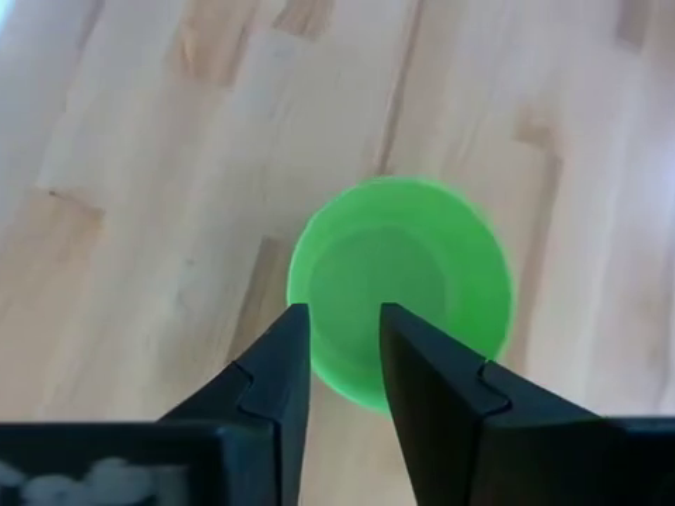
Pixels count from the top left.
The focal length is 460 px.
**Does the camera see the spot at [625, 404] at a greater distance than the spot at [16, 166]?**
yes

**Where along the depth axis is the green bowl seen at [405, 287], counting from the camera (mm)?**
276

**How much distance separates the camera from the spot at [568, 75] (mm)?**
322

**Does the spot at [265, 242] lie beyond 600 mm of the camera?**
no

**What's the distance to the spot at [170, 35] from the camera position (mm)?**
267

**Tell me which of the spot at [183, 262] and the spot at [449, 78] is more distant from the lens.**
spot at [449, 78]

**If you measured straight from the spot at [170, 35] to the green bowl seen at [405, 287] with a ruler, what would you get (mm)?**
206

